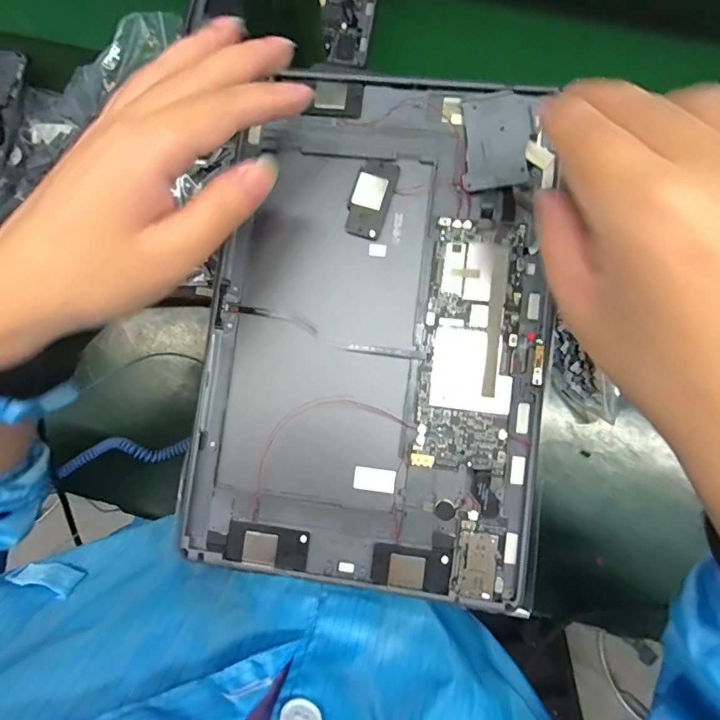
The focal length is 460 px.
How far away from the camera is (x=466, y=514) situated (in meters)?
0.222

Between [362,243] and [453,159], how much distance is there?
0.063m

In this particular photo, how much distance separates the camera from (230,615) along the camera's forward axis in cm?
26.0

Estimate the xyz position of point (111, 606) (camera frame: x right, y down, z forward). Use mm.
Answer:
(-133, 132, 248)

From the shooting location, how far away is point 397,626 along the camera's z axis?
282 millimetres

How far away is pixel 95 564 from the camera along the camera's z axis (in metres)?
0.277

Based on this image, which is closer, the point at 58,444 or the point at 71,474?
the point at 71,474

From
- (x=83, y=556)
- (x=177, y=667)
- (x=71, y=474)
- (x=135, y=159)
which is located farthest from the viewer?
(x=71, y=474)

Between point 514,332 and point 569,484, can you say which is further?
point 569,484

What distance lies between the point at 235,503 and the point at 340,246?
142 mm

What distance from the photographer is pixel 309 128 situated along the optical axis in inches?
9.64

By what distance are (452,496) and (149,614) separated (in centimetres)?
17.1

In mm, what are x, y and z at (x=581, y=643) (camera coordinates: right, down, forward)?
(480, 616, 1007)

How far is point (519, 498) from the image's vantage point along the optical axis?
0.221 m

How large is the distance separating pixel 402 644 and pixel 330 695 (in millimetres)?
53

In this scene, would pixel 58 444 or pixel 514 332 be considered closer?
pixel 514 332

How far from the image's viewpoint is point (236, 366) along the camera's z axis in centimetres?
23.8

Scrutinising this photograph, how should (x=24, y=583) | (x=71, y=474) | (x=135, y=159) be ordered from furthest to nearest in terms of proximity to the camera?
(x=71, y=474) > (x=24, y=583) > (x=135, y=159)

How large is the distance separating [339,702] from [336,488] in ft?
0.362

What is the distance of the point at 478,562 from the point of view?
0.220 metres

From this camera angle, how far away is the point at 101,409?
16.87 inches

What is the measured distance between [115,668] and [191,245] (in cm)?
19.2

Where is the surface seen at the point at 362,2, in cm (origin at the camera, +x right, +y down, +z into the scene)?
(0.3, -32.3, 41.9)
